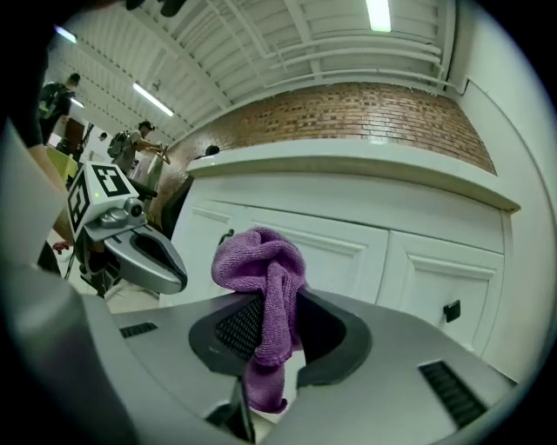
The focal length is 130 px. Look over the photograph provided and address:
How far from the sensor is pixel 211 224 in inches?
13.73

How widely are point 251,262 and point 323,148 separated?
0.23m

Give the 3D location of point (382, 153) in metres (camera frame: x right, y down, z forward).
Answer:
(0.165, -0.113, 0.167)

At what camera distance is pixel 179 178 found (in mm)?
1785

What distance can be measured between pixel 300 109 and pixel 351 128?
1.963 ft

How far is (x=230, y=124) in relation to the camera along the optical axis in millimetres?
1552

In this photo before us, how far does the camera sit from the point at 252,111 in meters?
1.41

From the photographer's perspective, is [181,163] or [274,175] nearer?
[274,175]

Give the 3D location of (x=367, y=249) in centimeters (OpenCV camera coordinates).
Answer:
(13.3, 4.1, 17.9)

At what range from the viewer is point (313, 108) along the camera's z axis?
0.98 meters

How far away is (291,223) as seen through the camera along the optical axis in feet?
0.80

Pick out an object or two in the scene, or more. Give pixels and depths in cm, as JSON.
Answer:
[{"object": "cloth", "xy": [266, 287], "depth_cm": 9.1}]

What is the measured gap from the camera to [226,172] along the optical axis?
0.37m

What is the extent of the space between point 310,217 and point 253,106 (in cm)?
208.0

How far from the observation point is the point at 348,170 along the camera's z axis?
0.712 feet

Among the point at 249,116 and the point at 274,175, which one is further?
the point at 249,116

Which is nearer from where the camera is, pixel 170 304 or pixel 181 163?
pixel 170 304

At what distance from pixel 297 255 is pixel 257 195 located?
0.743 ft
